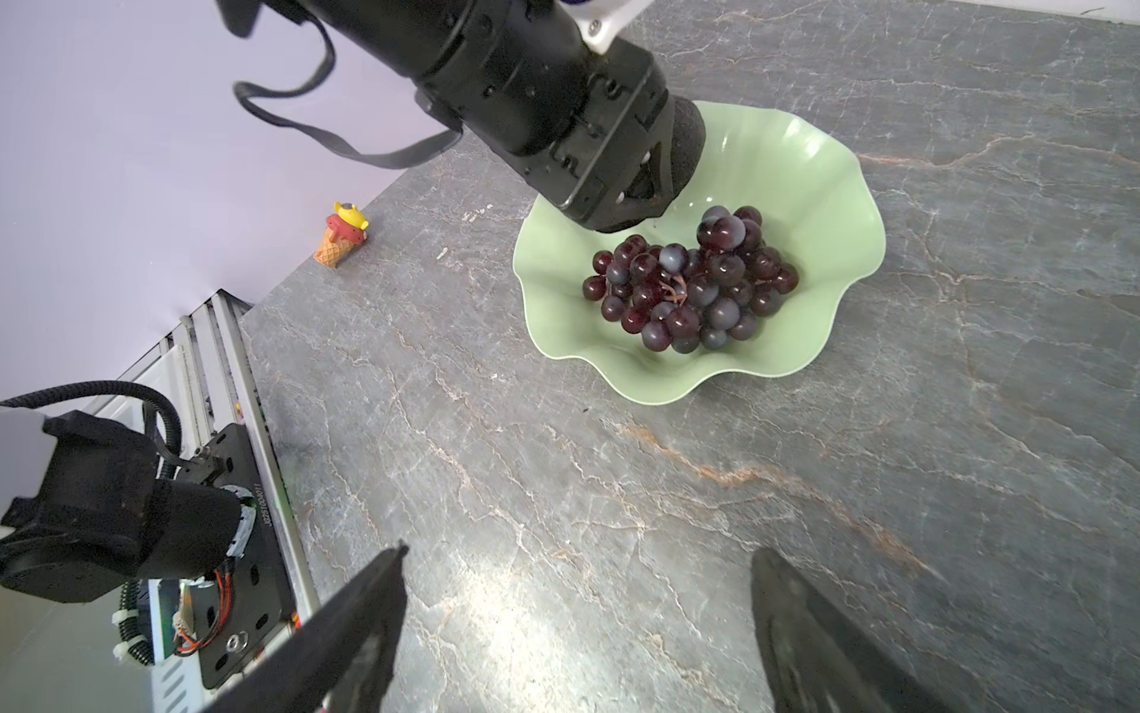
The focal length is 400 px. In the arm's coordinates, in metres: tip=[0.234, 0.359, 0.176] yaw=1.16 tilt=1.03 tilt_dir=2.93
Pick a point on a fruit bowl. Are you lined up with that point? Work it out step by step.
Fruit bowl: at (773, 164)
Spot straight below the gripper: (660, 583)
Offset right in the picture ≈ 0.113 m
Offset up in the picture ≈ 0.240 m
Picture right, in the arm's axes = (cos(yaw), sin(yaw)) = (cos(1.16), sin(1.16)) = (0.399, 0.917)
Picture up, in the arm's axes = (-sin(yaw), cos(yaw)) = (-0.917, 0.399)
Move = offset right × picture right + offset up × picture up = 0.113 × (0.399, 0.917) + 0.240 × (-0.917, 0.399) = (-0.175, 0.199) m
Goal = tip + move = (0.234, 0.359) + (-0.175, 0.199) = (0.059, 0.558) m
Length of the move = √((-0.175)² + 0.199²) = 0.265 m
Lined up (within 0.02 m)? 0.265 ≥ 0.02, so no
